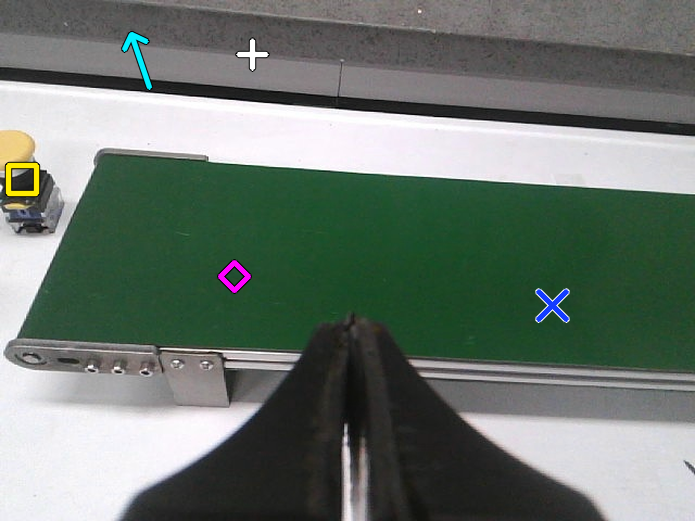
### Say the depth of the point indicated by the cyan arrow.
About 48.9 centimeters.

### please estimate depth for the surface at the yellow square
Roughly 37.8 centimeters from the viewpoint.

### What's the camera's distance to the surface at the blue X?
33.1 centimeters from the camera.

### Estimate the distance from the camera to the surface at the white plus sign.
Around 50.4 centimeters.

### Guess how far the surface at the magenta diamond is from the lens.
I'd estimate 32.4 centimeters.

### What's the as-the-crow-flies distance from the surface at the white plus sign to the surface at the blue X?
Just about 35.1 centimeters.

